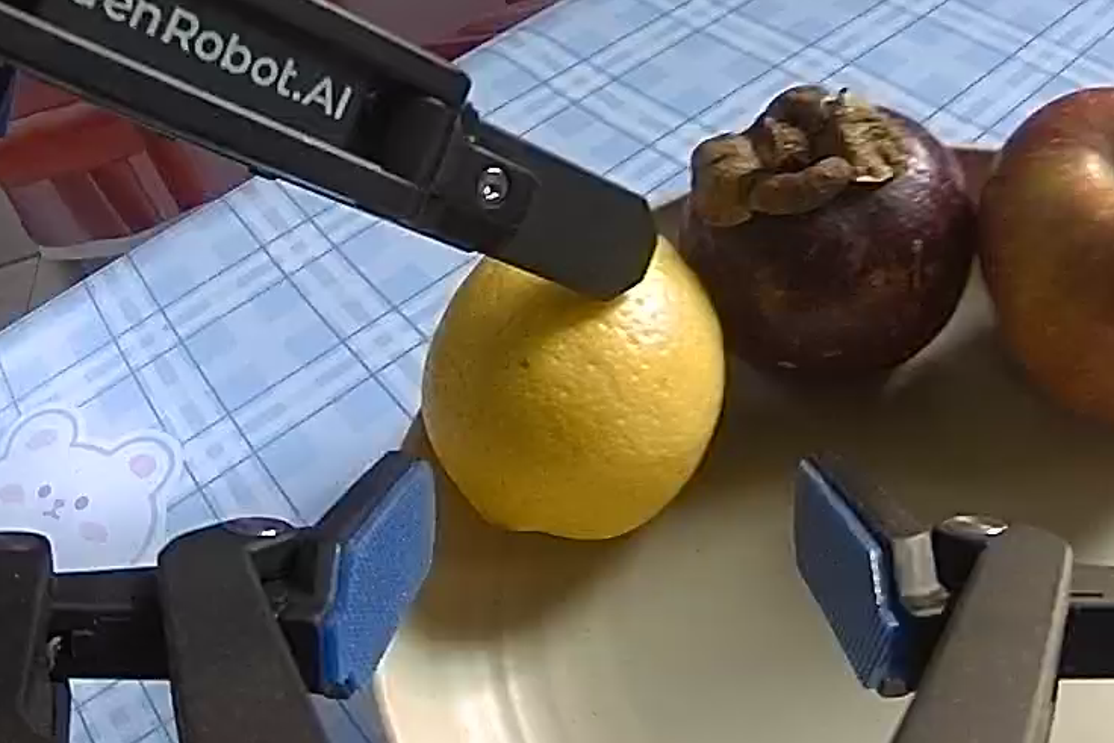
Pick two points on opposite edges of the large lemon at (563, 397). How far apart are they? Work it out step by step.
Real size ≈ 5.1 cm
Endpoints: (424, 414), (724, 378)
Size in pixels = √((724 − 424)² + (414 − 378)²) = 302 px
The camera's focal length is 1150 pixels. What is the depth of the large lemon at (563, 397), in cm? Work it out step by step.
Depth = focal length × real size ÷ size in pixels = 1150 × 5.1 ÷ 302 = 19.4 cm
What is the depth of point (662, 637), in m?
0.191
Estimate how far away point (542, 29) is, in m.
0.388
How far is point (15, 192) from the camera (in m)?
0.782
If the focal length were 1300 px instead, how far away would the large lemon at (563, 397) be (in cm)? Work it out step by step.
Depth = focal length × real size ÷ size in pixels = 1300 × 5.1 ÷ 302 = 22.0 cm
